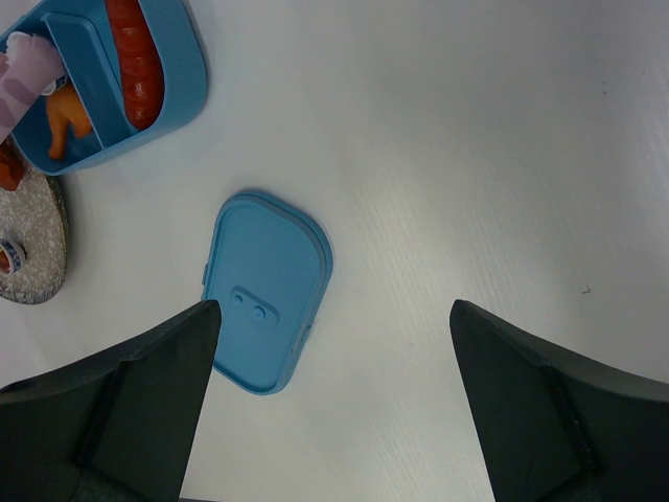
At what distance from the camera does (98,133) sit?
0.308m

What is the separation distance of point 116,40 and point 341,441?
1.161 ft

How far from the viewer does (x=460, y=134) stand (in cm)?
22.7

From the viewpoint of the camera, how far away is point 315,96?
0.256 metres

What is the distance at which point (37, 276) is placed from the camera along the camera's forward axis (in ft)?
1.529

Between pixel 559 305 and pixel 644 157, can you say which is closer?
pixel 644 157

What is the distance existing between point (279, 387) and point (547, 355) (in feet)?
0.976

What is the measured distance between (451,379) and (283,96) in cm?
22.3

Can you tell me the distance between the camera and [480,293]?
256 mm

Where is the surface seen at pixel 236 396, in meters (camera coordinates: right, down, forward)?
(-0.100, 0.138, 0.400)

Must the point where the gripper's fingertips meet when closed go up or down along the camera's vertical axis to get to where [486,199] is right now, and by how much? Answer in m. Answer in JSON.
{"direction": "up", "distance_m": 0.052}

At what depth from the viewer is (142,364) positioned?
0.091 meters

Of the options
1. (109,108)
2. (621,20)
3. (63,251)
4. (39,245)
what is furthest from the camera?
(39,245)

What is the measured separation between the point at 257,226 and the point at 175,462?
21.2 cm

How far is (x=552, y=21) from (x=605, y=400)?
19.5 centimetres

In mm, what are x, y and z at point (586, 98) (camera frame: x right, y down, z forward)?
(121, -76, 197)

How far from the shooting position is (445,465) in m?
0.318

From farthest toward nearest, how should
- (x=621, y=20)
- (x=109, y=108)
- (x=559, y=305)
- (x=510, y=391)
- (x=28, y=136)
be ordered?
(x=28, y=136) > (x=109, y=108) > (x=559, y=305) > (x=621, y=20) > (x=510, y=391)

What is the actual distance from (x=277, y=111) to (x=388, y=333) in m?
0.172

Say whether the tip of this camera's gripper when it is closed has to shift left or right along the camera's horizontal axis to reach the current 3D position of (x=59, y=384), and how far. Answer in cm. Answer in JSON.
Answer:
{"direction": "left", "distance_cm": 4.9}

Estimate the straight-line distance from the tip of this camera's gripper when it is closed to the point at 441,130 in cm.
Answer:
13.6

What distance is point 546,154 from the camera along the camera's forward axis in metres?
0.213

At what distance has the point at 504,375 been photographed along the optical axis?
102 mm

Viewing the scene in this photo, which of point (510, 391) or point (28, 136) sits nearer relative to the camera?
point (510, 391)

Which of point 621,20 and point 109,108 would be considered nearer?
point 621,20

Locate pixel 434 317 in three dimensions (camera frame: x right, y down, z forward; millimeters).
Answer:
(64, 42, 275)

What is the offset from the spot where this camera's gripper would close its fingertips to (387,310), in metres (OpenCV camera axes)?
(0.036, 0.019, 0.140)
